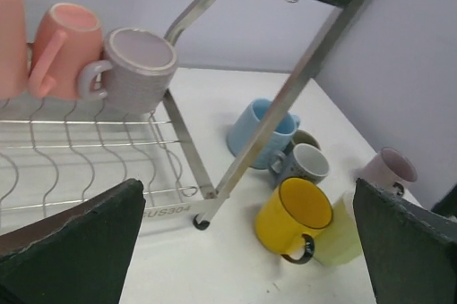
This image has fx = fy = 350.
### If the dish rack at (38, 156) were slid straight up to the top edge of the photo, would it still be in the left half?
yes

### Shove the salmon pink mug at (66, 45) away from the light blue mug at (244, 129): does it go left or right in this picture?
left

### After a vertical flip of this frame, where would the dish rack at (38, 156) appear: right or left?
left

